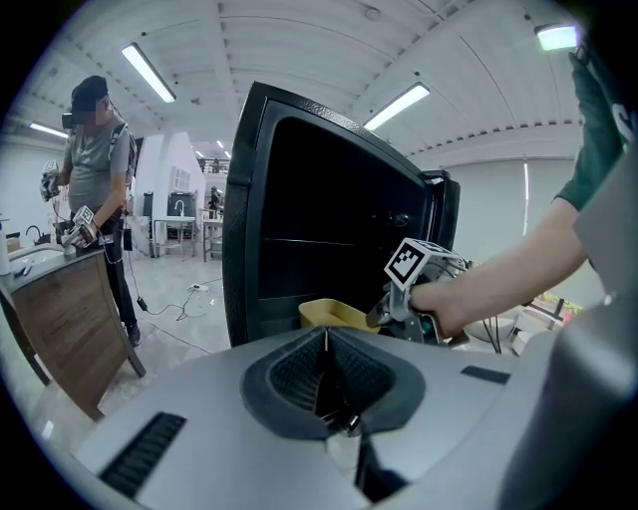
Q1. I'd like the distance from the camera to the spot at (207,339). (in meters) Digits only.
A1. 0.900

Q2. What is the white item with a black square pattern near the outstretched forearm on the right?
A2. It is a cube-shaped fiducial marker bearing black-and-white patterns.

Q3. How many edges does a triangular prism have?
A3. Nine edges

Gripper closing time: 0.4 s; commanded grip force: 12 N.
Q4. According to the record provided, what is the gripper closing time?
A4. 0.4 s

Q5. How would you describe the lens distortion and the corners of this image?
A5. The image shows strong wide-angle fisheye distortion, and its corners are darkened.

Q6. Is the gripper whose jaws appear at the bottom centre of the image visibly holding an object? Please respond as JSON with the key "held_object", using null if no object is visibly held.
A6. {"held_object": null}

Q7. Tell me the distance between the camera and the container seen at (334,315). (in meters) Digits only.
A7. 0.374

